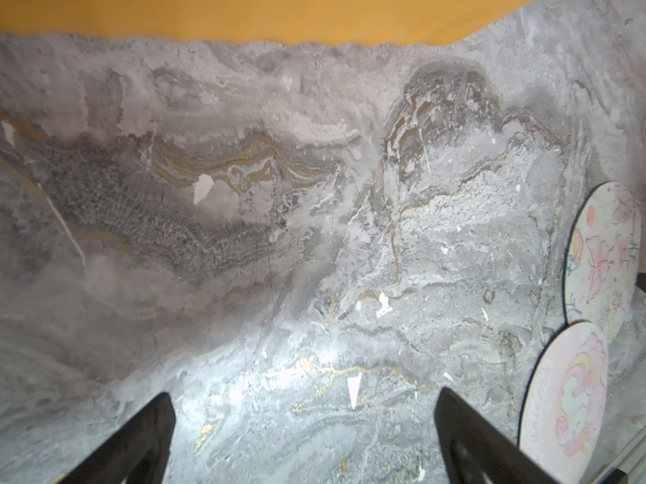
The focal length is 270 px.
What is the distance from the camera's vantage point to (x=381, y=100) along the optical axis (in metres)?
0.154

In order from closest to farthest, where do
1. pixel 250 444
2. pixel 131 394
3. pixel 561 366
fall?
pixel 131 394
pixel 250 444
pixel 561 366

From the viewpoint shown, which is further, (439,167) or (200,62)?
(439,167)

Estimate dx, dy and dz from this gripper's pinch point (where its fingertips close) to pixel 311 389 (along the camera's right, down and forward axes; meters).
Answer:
(-0.001, 0.022, 0.049)

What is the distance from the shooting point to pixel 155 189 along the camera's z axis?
10.4 cm

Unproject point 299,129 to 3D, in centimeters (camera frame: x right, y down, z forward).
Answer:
(-1.2, -5.1, 13.2)

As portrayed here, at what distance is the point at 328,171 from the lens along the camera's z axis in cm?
14.1

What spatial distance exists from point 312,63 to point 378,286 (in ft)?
0.380

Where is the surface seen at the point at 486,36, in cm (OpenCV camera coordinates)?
(11.0, -13.1, 19.3)

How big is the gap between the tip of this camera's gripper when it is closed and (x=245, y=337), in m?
0.044

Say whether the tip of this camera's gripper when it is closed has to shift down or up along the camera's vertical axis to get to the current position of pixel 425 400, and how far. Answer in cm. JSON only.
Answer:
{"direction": "down", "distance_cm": 4.9}

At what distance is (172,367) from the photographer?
11.0 cm

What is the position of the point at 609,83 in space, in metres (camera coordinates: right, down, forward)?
(0.278, -0.145, 0.286)

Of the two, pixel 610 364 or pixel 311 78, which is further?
pixel 610 364

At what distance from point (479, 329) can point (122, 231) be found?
23.2 centimetres

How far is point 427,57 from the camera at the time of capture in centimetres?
16.9

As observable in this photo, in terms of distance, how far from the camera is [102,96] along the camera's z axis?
0.094 m

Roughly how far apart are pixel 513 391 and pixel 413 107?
0.233 meters

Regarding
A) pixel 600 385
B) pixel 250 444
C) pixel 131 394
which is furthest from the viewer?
pixel 600 385

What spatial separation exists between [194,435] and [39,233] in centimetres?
9.7

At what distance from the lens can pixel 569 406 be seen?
28.7 cm

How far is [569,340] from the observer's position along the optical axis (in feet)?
0.889

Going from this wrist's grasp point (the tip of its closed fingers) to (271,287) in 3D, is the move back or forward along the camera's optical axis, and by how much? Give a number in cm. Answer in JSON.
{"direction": "forward", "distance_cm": 3.5}

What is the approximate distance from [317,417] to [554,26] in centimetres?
32.7

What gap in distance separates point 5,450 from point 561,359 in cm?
38.0

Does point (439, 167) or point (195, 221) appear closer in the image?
point (195, 221)

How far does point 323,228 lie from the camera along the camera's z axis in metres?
0.141
